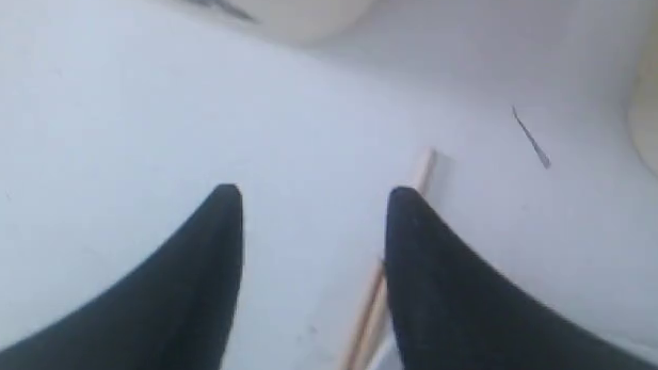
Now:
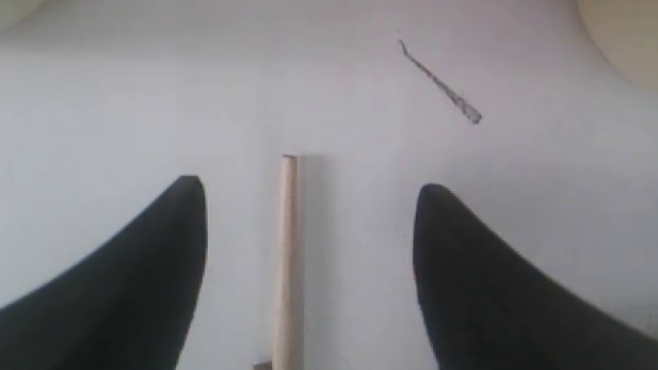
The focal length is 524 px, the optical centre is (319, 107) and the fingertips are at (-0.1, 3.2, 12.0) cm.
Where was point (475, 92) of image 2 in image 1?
[552, 149]
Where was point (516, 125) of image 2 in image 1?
[573, 177]
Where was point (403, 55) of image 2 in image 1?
[512, 115]
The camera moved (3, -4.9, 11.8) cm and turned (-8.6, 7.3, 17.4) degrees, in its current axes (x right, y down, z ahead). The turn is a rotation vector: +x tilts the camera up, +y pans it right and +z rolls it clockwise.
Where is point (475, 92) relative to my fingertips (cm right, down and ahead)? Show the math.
Same point in image 1: (552, 149)
Lens distortion: small
Without the rotation = (552, 149) rotated by (8.6, -7.3, -17.4) degrees = (469, 12)
Disparity in y = 12 - 92 = -80 px
Pixels from centre = 12 - 107 = -95 px
Depth = (focal length × move down - pixels from centre × move ahead) / disparity = (524 × (-4.9) - (-95) × 11.8) / (-80) = (-2567.6 - (-1121)) / (-80) = -1446.6 / (-80) = 18.1 cm
Right of the camera = (x - centre x) × depth / focal length = (475 - 319) × 18.1 / 524 = 5.4 cm
Down from the camera = (y - centre y) × depth / focal length = (92 - 107) × 18.1 / 524 = -0.5 cm
From the fingertips = (right, down, depth) - fingertips = (5.4, -0.5, 18.1) - (-0.1, 3.2, 12.0) = (5.5, -3.7, 6.1) cm
If I closed now, would that point be between the fingertips? no
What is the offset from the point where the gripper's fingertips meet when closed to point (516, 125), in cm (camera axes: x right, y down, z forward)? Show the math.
Same point in image 1: (573, 177)
Lens distortion: small
Without the rotation = (573, 177) rotated by (8.6, -7.3, -17.4) degrees = (493, 32)
Disparity in y = 32 - 125 = -93 px
Pixels from centre = 32 - 107 = -75 px
Depth = (focal length × move down - pixels from centre × move ahead) / disparity = (524 × (-4.9) - (-75) × 11.8) / (-93) = (-2567.6 - (-885)) / (-93) = -1682.6 / (-93) = 18.1 cm
Right of the camera = (x - centre x) × depth / focal length = (516 - 319) × 18.1 / 524 = 6.8 cm
Down from the camera = (y - centre y) × depth / focal length = (125 - 107) × 18.1 / 524 = 0.6 cm
From the fingertips = (right, down, depth) - fingertips = (6.8, 0.6, 18.1) - (-0.1, 3.2, 12.0) = (6.9, -2.6, 6.1) cm
If I closed now, would that point be between the fingertips? no
